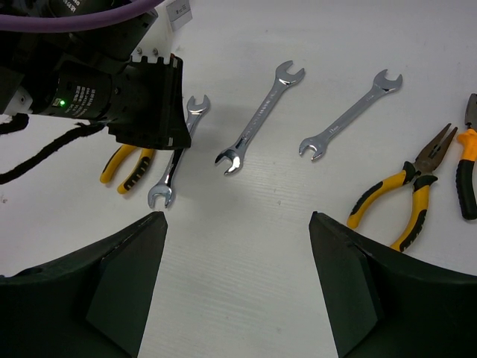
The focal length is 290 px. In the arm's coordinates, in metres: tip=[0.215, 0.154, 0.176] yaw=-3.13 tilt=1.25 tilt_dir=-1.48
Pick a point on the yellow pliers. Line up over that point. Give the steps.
Yellow pliers: at (128, 183)
Going straight down, the gripper lands at: (278, 259)
Offset right in the image ≈ -0.184 m
Offset up in the image ≈ 0.099 m
Image right, in the arm's axes = (cos(yaw), sin(yaw)) = (cos(-3.13), sin(-3.13)) = (-1.000, -0.012)
Image up, in the arm's axes = (-sin(yaw), cos(yaw)) = (0.012, -1.000)
Move = offset right · image right + offset up · image up = -0.184 · (-1.000, -0.012) + 0.099 · (0.012, -1.000) = (0.185, -0.097) m
Target = tip + move = (0.215, 0.154) + (0.185, -0.097) = (0.400, 0.057) m
Distance to move = √(0.185² + (-0.097)²) = 0.209 m
Lined up already (within 0.02 m)? 0.209 ≥ 0.02, so no
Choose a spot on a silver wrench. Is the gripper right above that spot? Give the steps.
Silver wrench: at (196, 111)
Going straight down, the gripper lands at: (278, 259)
Offset right in the image ≈ -0.102 m
Offset up in the image ≈ 0.203 m
Image right, in the arm's axes = (cos(yaw), sin(yaw)) = (cos(-3.13), sin(-3.13)) = (-1.000, -0.012)
Image up, in the arm's axes = (-sin(yaw), cos(yaw)) = (0.012, -1.000)
Move = offset right · image right + offset up · image up = -0.102 · (-1.000, -0.012) + 0.203 · (0.012, -1.000) = (0.104, -0.202) m
Target = tip + move = (0.215, 0.154) + (0.104, -0.202) = (0.319, -0.048) m
Distance to move = √(0.104² + (-0.202)²) = 0.227 m
Lined up (within 0.02 m)? 0.227 ≥ 0.02, so no
